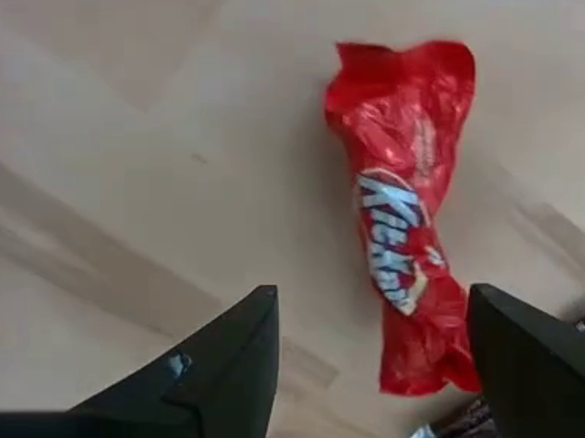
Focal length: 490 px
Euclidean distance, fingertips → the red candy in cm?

2 centimeters

